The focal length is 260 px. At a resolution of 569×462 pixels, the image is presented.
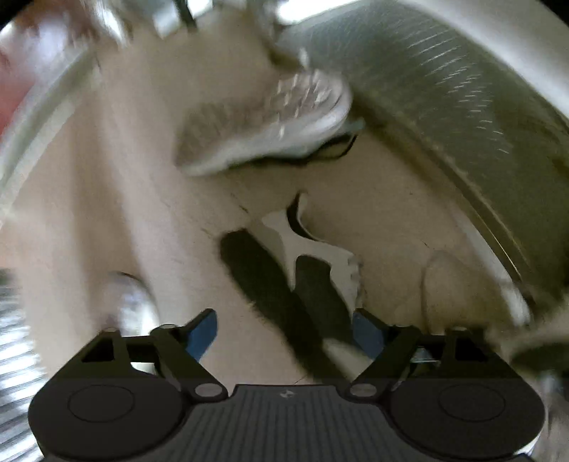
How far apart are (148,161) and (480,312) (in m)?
0.516

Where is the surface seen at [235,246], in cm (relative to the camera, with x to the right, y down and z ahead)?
(-6.2, -0.1, 30.4)

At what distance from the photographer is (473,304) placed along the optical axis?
22.4cm

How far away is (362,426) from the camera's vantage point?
0.044m

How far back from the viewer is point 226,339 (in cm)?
28.3

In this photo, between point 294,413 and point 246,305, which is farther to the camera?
point 246,305

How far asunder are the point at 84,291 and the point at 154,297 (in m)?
0.190

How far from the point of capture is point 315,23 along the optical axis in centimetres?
30.9

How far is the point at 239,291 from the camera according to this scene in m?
0.291

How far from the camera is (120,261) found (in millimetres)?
349

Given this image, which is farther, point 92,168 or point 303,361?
point 92,168

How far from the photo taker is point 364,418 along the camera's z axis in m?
0.046

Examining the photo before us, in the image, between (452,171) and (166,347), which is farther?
(452,171)

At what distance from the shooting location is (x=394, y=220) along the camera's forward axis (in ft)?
0.875

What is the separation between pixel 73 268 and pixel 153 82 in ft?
1.428

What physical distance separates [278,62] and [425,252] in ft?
1.225

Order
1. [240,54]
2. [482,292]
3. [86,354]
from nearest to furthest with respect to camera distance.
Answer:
[86,354]
[482,292]
[240,54]

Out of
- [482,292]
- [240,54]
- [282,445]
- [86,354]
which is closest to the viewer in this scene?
[282,445]

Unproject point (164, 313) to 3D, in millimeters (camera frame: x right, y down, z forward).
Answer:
(-162, 87, 310)

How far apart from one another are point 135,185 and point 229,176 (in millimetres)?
184

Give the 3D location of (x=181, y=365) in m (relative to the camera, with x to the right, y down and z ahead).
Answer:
(-0.030, 0.033, 0.064)

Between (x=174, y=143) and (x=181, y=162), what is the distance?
0.172 ft

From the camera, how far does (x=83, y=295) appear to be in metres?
0.360
